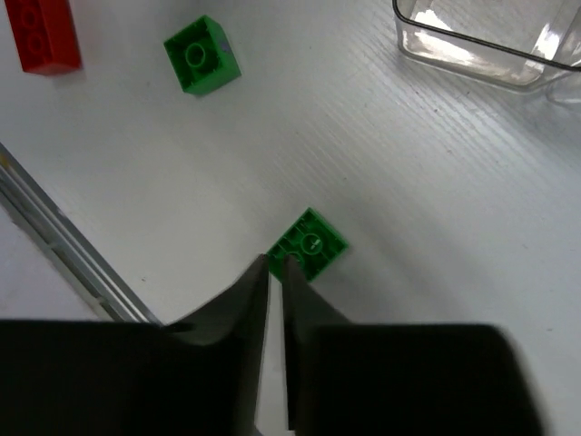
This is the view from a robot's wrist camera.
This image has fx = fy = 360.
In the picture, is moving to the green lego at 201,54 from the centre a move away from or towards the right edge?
Away from

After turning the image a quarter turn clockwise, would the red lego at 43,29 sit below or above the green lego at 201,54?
Above

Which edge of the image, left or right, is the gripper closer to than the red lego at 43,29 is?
Right

